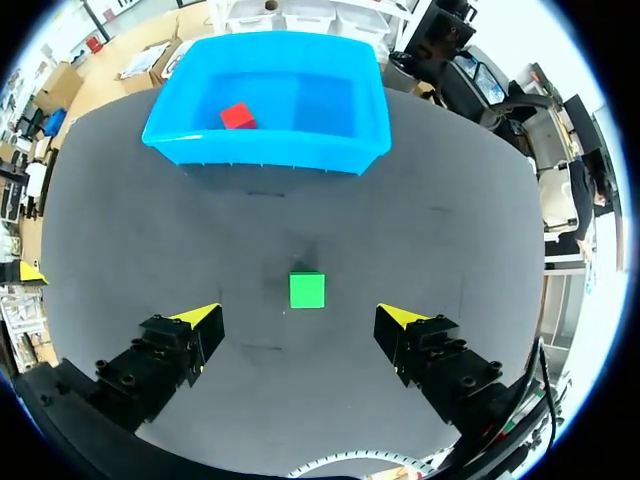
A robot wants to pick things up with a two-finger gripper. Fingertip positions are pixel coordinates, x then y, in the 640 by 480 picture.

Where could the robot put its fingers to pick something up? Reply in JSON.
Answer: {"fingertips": [[279, 288], [332, 287]]}

